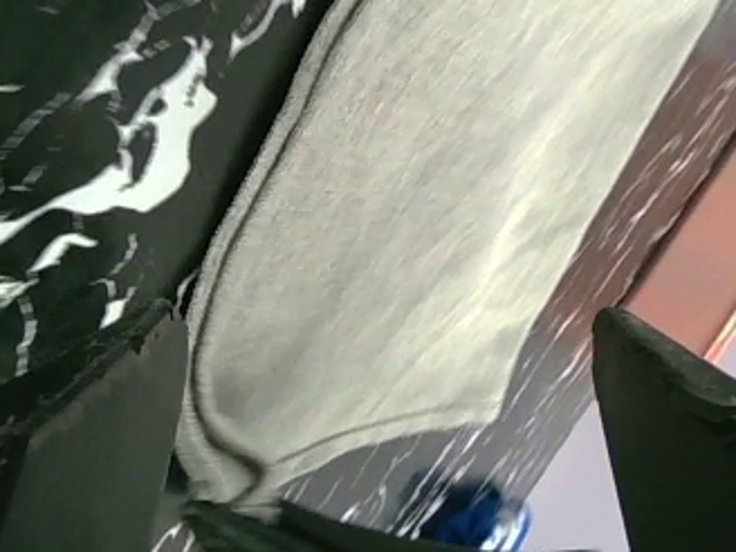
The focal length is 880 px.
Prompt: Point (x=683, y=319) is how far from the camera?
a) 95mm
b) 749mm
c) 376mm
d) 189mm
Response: b

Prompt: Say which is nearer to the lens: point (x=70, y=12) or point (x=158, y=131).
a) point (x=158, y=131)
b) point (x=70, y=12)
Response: b

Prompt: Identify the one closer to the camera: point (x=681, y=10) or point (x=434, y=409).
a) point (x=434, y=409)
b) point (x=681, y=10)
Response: b

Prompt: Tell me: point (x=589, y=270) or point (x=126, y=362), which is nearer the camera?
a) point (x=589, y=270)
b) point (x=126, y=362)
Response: b

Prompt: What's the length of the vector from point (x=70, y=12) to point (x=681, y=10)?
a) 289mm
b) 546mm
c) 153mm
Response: a

